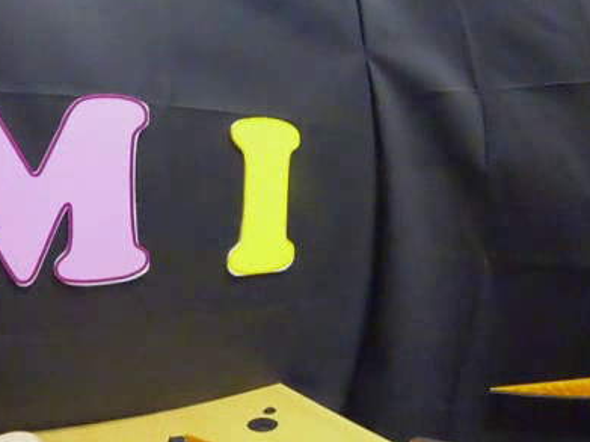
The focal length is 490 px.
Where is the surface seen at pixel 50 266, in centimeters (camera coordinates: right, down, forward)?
(-33.8, 7.4, 61.8)

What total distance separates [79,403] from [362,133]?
841 mm

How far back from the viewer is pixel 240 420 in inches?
33.30

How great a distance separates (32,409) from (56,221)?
0.373 meters

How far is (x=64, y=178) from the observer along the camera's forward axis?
0.611 metres

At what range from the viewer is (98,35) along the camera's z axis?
2.117 ft

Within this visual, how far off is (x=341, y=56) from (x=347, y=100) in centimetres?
11.3

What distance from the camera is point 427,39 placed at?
3.509ft

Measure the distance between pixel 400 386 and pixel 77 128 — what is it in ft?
3.092

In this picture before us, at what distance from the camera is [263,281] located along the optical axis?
0.906 meters

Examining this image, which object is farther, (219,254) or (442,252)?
(442,252)

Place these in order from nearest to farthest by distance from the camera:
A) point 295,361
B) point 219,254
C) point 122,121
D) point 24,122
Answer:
point 24,122 < point 122,121 < point 219,254 < point 295,361

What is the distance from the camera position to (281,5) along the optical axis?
930 millimetres

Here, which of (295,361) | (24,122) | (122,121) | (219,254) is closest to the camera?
(24,122)

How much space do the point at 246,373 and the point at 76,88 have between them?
676mm

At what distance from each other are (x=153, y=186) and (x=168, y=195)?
0.103ft

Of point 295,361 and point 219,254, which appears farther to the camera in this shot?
point 295,361

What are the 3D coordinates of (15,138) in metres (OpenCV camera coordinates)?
(-0.361, -0.130, 0.562)

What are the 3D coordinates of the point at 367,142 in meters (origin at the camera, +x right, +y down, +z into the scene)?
(0.175, -0.191, 1.089)

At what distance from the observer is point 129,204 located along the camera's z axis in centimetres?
68.6

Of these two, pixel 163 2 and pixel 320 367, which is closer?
pixel 163 2

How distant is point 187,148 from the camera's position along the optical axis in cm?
76.6

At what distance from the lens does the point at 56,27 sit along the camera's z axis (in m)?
0.595
